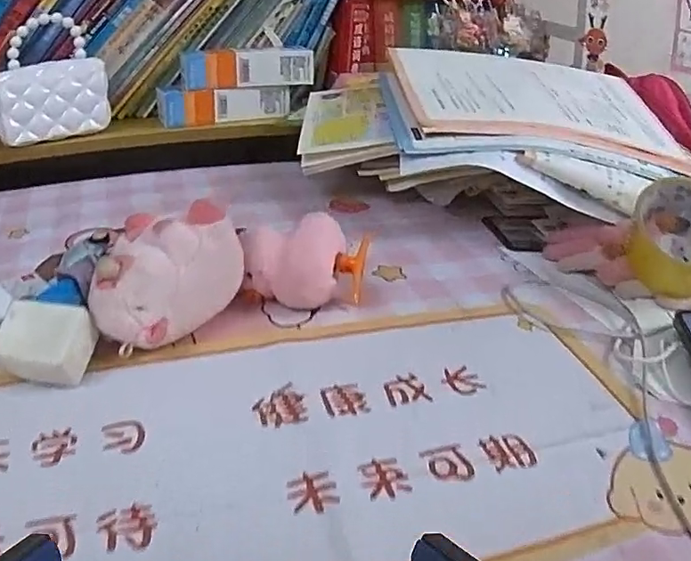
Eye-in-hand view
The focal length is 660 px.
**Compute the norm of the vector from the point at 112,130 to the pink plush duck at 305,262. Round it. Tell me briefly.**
About 39 centimeters, straight-line.

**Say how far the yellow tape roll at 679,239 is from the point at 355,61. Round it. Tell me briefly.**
Approximately 45 centimeters.

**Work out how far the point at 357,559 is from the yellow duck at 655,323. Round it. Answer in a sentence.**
I can't find the yellow duck in this picture.

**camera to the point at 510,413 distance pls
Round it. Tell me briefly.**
About 36 centimeters from the camera.

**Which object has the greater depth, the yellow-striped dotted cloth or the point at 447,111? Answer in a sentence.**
I can't see the yellow-striped dotted cloth here.

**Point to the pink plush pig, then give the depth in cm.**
167,280, 37 centimeters

